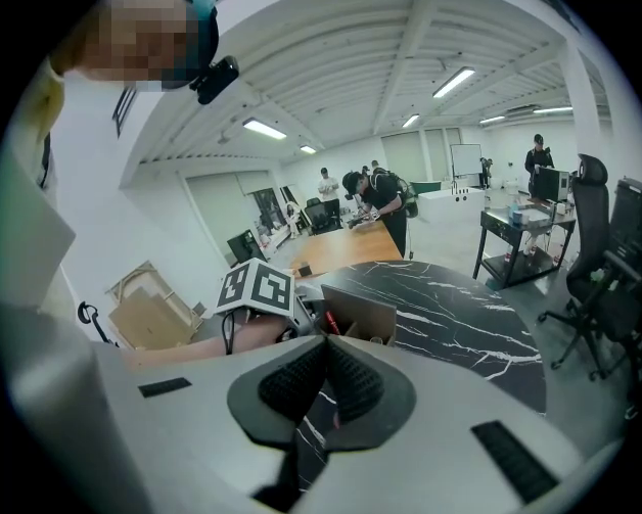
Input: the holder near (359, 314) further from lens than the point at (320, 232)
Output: No.
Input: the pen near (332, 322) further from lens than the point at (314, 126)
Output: No.
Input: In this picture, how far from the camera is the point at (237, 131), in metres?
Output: 2.32 metres.
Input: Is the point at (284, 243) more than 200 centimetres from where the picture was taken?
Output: Yes.
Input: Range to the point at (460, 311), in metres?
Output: 0.31 metres.
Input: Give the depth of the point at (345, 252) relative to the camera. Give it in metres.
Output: 1.43 metres.
